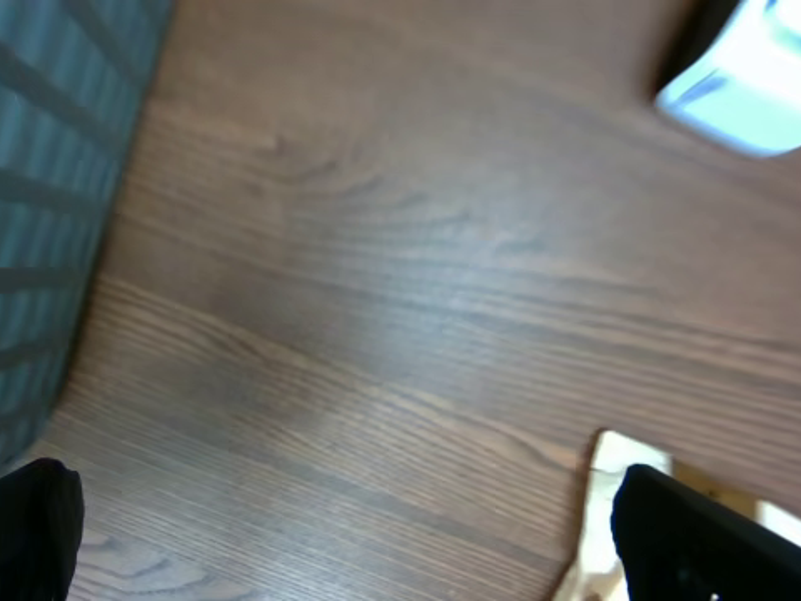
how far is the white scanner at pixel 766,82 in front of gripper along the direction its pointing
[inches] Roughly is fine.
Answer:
Approx. 10in
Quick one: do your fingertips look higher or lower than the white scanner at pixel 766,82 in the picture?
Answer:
Lower
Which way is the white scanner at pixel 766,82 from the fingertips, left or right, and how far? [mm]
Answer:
235mm to the right
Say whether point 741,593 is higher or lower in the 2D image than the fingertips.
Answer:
Lower
